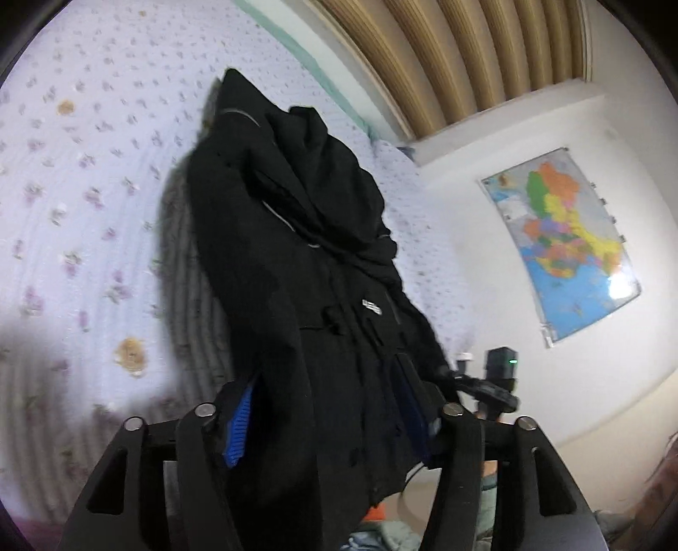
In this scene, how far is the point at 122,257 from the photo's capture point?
0.137 meters

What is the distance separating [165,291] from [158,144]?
5.97 inches

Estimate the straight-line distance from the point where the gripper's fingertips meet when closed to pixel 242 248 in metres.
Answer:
0.074

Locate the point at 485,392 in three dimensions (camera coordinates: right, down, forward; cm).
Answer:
(23.4, 15.9, 33.2)

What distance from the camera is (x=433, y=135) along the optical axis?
110.6 centimetres

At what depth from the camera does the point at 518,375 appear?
0.881 m

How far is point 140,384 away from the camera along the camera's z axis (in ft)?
0.403

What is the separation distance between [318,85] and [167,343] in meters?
0.960

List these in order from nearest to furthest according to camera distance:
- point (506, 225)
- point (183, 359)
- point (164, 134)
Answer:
point (183, 359)
point (164, 134)
point (506, 225)

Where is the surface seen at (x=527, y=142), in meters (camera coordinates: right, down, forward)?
(1.012, -0.773, 0.924)

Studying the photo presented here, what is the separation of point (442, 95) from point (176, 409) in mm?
1342

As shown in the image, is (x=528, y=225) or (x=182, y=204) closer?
(x=182, y=204)

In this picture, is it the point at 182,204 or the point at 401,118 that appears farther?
the point at 401,118

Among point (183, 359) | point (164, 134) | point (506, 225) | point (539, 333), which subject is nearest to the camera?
point (183, 359)

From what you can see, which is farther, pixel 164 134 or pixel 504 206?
pixel 504 206

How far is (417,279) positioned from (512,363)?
1.664ft

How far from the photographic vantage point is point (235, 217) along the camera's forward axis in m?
0.137

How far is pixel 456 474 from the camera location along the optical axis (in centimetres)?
4.8

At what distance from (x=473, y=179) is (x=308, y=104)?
3.151ft

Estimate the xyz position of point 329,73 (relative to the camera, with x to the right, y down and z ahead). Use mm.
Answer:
(-21, -849, 771)

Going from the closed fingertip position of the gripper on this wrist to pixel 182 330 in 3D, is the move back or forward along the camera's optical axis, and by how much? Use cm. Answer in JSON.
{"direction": "forward", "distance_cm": 3.1}

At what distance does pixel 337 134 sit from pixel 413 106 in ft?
1.694

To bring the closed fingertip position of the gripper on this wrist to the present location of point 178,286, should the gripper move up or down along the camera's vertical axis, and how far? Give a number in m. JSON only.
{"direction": "up", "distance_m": 0.037}

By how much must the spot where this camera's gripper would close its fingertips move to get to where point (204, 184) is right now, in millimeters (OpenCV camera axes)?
(-82, -101, 11)

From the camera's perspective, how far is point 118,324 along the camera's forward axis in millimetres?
123

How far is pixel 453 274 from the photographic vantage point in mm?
893

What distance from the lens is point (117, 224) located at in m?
0.138
